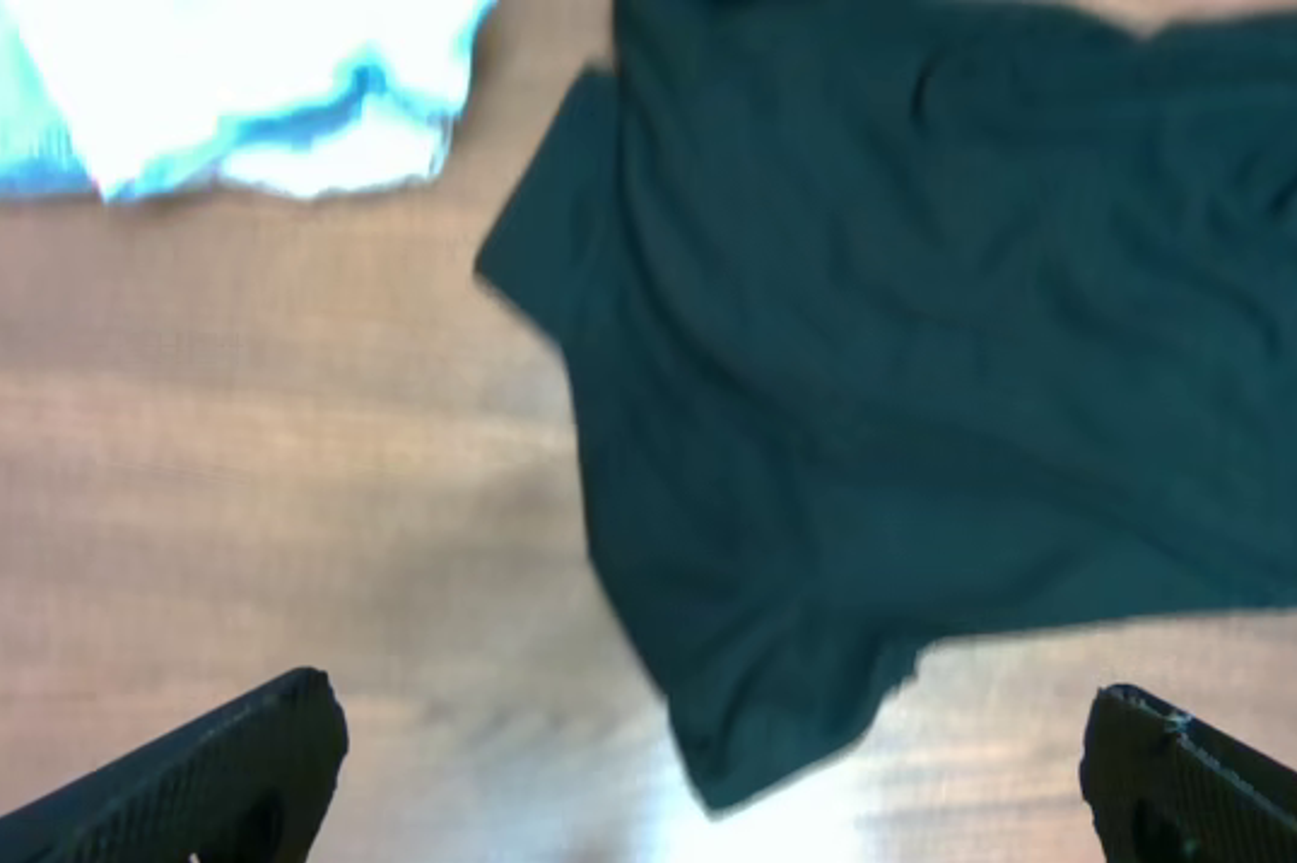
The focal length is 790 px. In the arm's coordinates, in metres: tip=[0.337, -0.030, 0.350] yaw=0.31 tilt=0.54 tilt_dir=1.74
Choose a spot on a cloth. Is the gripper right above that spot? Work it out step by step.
Cloth: pixel (131, 97)
Where the gripper would land: (662, 542)
Offset right in the picture ≈ -0.258 m
Offset up in the picture ≈ 0.214 m
Picture right, in the arm's axes = (cos(yaw), sin(yaw)) = (cos(0.31), sin(0.31)) = (0.952, 0.305)
Picture up, in the arm's axes = (-sin(yaw), cos(yaw)) = (-0.305, 0.952)
Move = offset right × picture right + offset up × picture up = -0.258 × (0.952, 0.305) + 0.214 × (-0.305, 0.952) = (-0.311, 0.125) m
New position = tip + move = (0.337, -0.030) + (-0.311, 0.125) = (0.026, 0.095) m
Length of the move = √((-0.311)² + 0.125²) = 0.335 m
Lined up (within 0.02 m)? 0.335 ≥ 0.02, so no
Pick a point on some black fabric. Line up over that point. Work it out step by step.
Black fabric: pixel (972, 268)
Where the gripper would land: (662, 542)
Offset right in the picture ≈ 0.184 m
Offset up in the picture ≈ 0.166 m
Picture right, in the arm's axes = (cos(yaw), sin(yaw)) = (cos(0.31), sin(0.31)) = (0.952, 0.305)
Picture up, in the arm's axes = (-sin(yaw), cos(yaw)) = (-0.305, 0.952)
Move = offset right × picture right + offset up × picture up = 0.184 × (0.952, 0.305) + 0.166 × (-0.305, 0.952) = (0.125, 0.214) m
New position = tip + move = (0.337, -0.030) + (0.125, 0.214) = (0.462, 0.184) m
Length of the move = √(0.125² + 0.214²) = 0.248 m
Lined up to begin with (within 0.02 m)? 0.248 ≥ 0.02, so no
